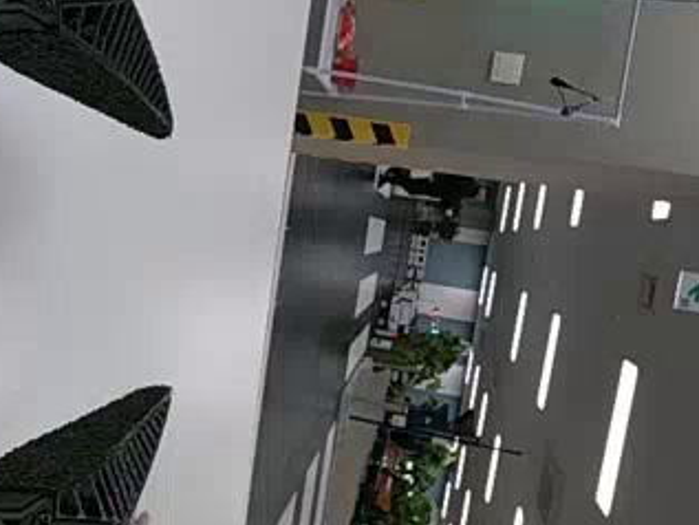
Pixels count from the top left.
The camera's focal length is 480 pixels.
Input: For this image, determine the depth of the green-arrow sign at (697,294). Give it in m. Number only.
Output: 2.67
Input: I need to know: is the spot at (649,351) nearer the camera than the spot at (530,327) is? (Y/N)
Output: Y.
Input: Distance of the spot at (625,268) from camera < 9 meters? (Y/N)
Output: Y.
Input: Length of the straight line joining the spot at (625,268) and the green-arrow sign at (697,294), in m? Number only.
Output: 1.62
Input: I'd like to know the distance between the spot at (437,49) and the spot at (426,118). Give it in m. Number only.
Output: 0.29
Input: Estimate the real-world distance between the spot at (530,327) and the spot at (614,34). Give it in m. Number only.
Output: 6.30
Input: Distance, the spot at (649,351) to the spot at (517,272), in m? Number only.
Output: 5.91
